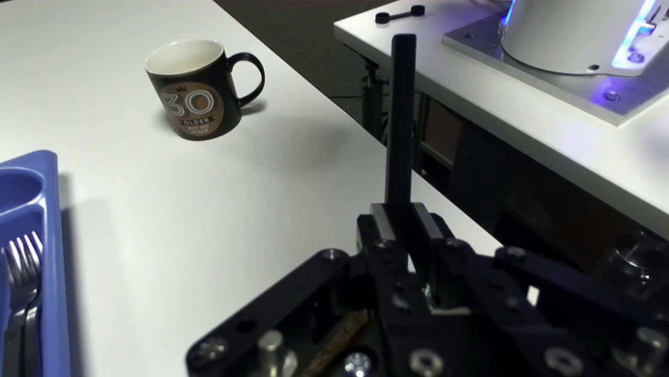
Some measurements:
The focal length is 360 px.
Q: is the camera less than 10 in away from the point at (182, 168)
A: nope
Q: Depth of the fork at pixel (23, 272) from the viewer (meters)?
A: The camera is 0.304 m from the fork at pixel (23, 272).
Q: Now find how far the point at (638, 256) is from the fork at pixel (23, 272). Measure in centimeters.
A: Just about 55.0 cm.
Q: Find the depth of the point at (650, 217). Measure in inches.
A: Roughly 11.8 in from the viewpoint.
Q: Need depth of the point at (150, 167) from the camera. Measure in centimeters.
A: The point at (150, 167) sits about 41.2 cm away.
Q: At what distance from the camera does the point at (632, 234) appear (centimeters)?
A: 34.5 cm, roughly.
